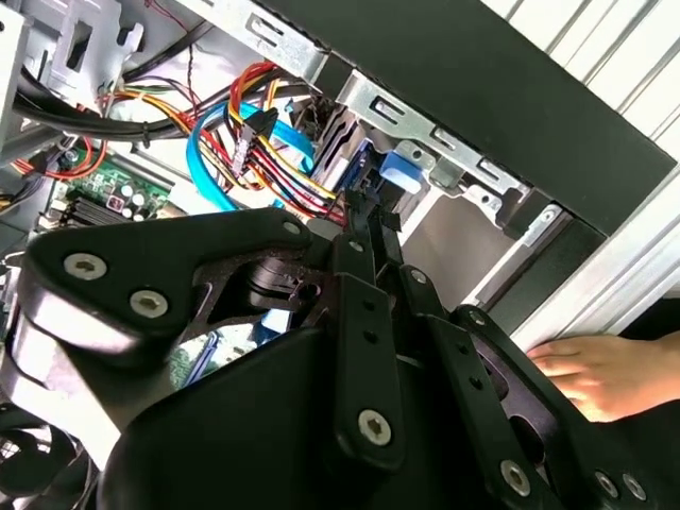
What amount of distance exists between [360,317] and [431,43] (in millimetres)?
94

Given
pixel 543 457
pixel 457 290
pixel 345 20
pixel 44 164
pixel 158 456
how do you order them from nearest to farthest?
pixel 158 456 < pixel 543 457 < pixel 345 20 < pixel 457 290 < pixel 44 164

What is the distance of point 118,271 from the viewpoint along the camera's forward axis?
0.235 ft

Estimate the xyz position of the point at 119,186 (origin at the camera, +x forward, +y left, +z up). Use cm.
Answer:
(30.8, 16.1, 4.9)

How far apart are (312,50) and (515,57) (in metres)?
0.065

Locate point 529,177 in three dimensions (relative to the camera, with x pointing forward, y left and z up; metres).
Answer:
(0.154, -0.070, 0.028)

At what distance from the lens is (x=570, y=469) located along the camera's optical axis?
84mm

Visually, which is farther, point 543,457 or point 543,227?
point 543,227

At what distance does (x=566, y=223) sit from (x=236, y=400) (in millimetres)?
148

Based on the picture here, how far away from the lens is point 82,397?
0.067m

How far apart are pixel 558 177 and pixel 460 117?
4.5 cm

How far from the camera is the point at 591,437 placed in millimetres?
91

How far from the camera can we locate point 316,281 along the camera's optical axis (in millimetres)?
114

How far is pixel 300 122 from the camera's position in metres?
0.284

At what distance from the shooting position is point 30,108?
0.632ft

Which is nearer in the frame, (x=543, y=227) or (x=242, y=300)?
(x=242, y=300)

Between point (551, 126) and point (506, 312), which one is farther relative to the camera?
point (506, 312)

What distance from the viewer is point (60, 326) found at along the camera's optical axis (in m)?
0.066

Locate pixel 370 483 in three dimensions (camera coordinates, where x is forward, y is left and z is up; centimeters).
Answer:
(6.1, -0.5, -3.4)

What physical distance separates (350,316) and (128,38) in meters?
0.221

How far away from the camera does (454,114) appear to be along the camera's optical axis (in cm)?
14.2

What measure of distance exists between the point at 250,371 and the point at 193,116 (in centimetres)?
21.5

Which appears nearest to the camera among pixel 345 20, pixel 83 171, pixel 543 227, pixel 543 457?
pixel 543 457
